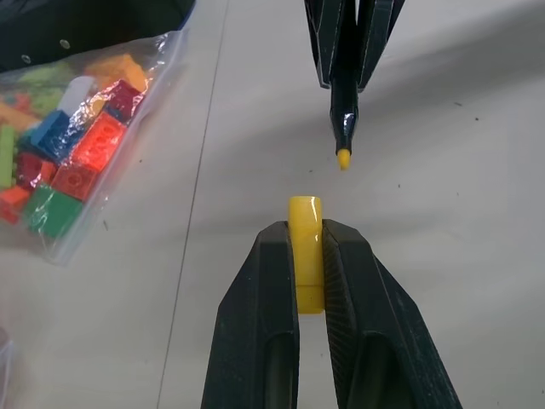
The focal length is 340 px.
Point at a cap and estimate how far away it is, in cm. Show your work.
Position in the image: (306, 247)
Endpoints: (304, 196), (307, 313)
Size in pixels = √((307 − 304)² + (313 − 196)²) = 117 px
Actual size ≈ 3.2 cm
Distance from the camera = focal length × actual size / size in pixels = 340 × 3.2 / 117 = 9.3 cm
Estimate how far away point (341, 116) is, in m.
0.105
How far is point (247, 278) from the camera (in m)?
0.072
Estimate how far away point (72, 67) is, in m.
0.410
